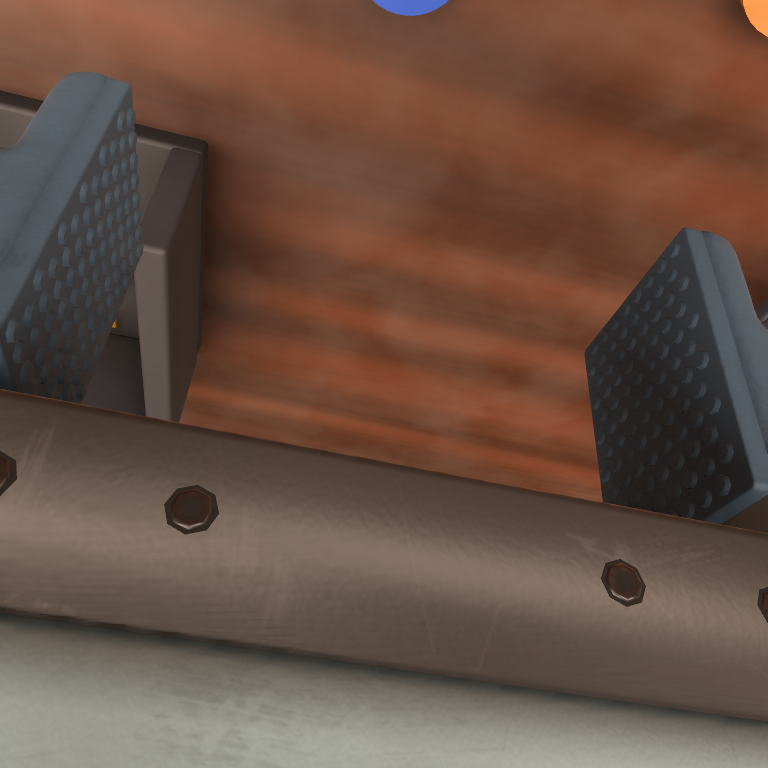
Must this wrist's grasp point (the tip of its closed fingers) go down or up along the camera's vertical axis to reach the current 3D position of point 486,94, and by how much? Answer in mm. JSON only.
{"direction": "up", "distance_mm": 73}

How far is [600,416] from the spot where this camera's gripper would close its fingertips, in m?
0.053

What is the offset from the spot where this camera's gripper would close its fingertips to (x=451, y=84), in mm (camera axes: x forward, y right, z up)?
(106, 21, 76)

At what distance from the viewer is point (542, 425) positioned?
1.328 feet

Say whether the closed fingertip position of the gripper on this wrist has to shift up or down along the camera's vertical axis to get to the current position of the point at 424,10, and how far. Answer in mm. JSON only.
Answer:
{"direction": "up", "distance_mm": 87}

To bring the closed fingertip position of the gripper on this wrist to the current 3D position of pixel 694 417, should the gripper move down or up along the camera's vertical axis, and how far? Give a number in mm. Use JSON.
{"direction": "down", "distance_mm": 32}

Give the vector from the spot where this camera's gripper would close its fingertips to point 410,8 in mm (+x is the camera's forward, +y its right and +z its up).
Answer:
(79, 6, 87)

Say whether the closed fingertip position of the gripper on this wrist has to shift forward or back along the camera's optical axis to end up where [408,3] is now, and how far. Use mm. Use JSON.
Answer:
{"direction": "forward", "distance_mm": 78}

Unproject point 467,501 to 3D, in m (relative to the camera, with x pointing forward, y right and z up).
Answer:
(0.070, 0.009, -0.012)

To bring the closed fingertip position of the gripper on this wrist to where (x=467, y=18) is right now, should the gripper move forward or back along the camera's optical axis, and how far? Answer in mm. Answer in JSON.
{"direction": "forward", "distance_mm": 88}

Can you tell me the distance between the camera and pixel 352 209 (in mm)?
282

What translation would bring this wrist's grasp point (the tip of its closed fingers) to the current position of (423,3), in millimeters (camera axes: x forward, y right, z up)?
(78, 10, 88)

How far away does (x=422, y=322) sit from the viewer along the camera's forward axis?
33.7 cm

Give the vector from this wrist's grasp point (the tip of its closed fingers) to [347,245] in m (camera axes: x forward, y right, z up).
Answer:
(0.170, -0.018, 0.034)

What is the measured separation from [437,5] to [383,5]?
0.016m

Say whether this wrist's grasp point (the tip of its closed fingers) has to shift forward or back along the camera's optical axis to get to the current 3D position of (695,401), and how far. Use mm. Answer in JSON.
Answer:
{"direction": "back", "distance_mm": 22}

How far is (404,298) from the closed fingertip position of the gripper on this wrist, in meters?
0.196

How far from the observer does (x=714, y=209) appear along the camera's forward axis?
27.0 centimetres
